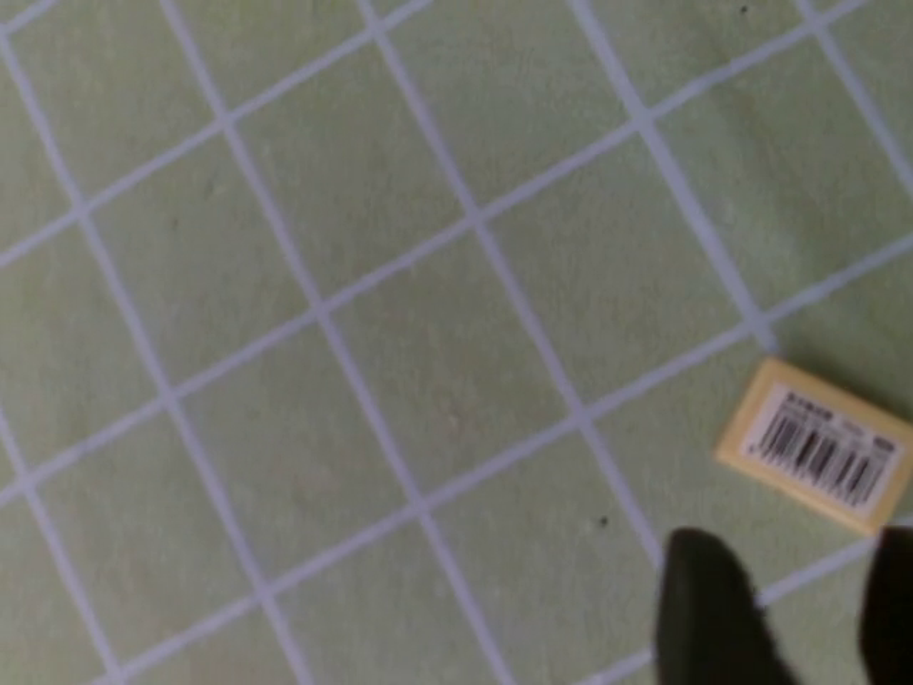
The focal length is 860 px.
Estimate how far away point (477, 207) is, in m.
0.193
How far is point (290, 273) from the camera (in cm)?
19.9
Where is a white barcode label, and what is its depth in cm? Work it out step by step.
Location: (803, 438)
Edges: (804, 483), (840, 414)
Size in the image = √((840 - 804)² + (483 - 414)²) = 78 px
Physical size ≈ 1.6 cm
Distance from the camera = focal length · physical size / size in the image = 860 · 1.6 / 78 = 17.6 cm
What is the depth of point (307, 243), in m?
0.199
